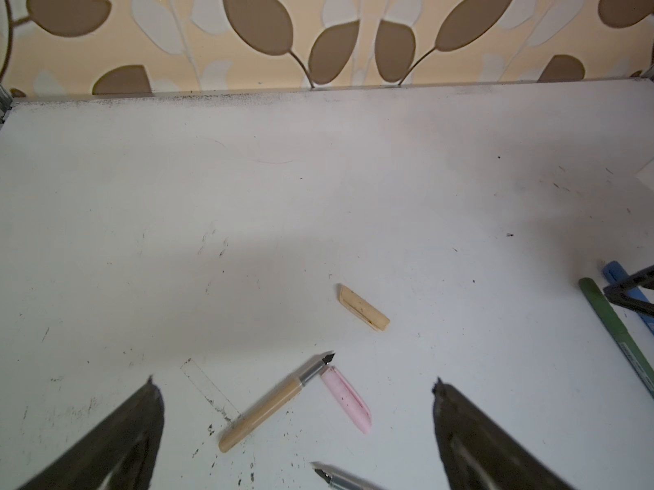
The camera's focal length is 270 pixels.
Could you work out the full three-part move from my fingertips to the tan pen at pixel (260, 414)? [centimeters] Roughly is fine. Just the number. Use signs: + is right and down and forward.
(-3, 14, 9)
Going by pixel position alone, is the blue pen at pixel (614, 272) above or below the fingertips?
above
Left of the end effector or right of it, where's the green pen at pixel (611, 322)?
right
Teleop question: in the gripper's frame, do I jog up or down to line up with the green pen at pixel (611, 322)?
down
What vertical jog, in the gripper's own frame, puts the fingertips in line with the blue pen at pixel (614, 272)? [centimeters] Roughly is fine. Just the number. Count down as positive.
8
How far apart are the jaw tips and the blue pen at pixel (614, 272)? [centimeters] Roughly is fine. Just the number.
43
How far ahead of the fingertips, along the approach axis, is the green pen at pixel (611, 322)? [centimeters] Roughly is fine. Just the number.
16
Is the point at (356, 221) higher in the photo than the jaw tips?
yes
